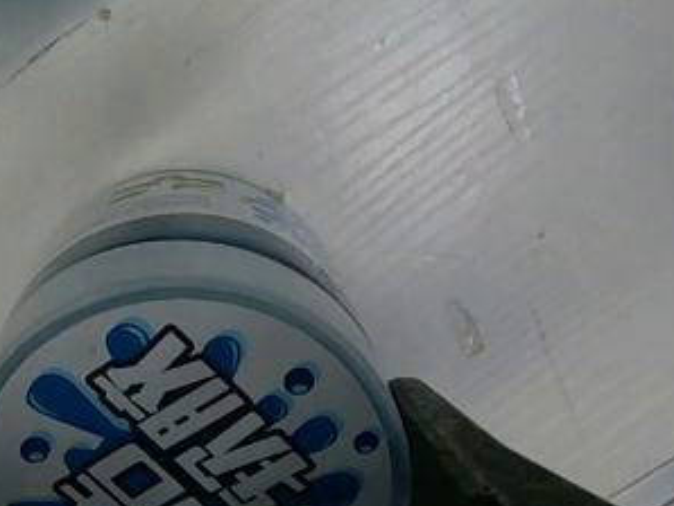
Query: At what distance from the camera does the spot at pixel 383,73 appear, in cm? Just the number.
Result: 17.8
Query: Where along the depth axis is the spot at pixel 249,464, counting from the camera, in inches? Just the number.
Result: 4.6
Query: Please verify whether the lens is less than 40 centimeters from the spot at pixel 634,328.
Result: Yes.
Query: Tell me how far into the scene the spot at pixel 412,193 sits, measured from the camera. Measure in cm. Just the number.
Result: 18.6
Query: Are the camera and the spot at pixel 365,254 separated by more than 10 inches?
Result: No.
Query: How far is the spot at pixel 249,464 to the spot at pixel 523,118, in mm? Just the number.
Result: 100
